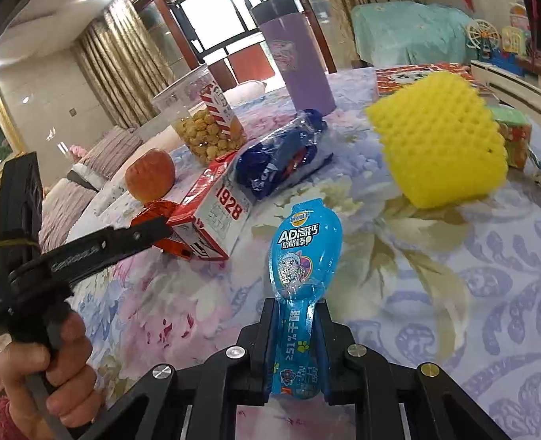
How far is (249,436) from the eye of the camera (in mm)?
89

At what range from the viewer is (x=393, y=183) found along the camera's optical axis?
0.550 ft

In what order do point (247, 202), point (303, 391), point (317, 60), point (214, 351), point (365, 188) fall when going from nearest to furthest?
point (303, 391) → point (214, 351) → point (365, 188) → point (247, 202) → point (317, 60)

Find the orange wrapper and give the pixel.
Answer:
(153, 212)

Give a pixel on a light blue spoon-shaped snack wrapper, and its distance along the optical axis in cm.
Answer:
(305,248), 10.0 cm

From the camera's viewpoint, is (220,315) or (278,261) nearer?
(278,261)

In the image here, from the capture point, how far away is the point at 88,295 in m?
0.284

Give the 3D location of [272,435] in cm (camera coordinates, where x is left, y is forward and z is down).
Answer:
(0.2, 8.5, 10.4)

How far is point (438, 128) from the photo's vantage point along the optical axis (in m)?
0.105

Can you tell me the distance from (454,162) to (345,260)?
0.088 meters

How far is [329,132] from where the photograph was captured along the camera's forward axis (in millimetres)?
208

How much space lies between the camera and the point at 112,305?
0.232 m

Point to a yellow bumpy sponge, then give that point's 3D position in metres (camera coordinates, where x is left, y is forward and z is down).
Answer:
(442, 137), at (-0.092, 0.105, -0.048)

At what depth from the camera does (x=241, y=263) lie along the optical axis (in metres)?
0.174

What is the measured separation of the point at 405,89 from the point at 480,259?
0.110m

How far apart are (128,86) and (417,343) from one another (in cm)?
293.7

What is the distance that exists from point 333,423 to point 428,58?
1.757m

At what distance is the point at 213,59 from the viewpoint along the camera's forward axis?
10.083 feet

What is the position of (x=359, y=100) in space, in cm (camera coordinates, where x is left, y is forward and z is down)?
(-12.9, 32.1, -18.4)

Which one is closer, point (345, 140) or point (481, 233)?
point (481, 233)
